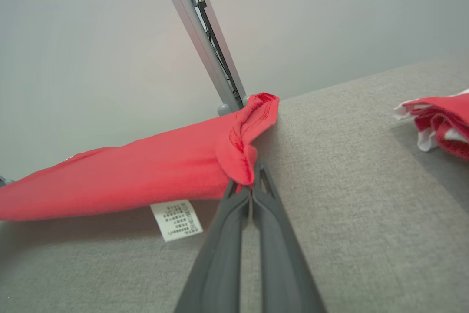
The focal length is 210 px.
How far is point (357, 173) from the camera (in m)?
0.159
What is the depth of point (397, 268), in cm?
10.9
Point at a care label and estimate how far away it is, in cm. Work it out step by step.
Location: (176, 219)
Opposite edges: (157, 225), (195, 212)
Size in the image = sqrt((195 - 157)^2 + (225 - 212)^2) = 40 px
Real size ≈ 2.5 cm
Distance from the camera = focal length * real size / size in the image = 210 * 2.5 / 40 = 13.1 cm
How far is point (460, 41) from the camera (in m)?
0.481
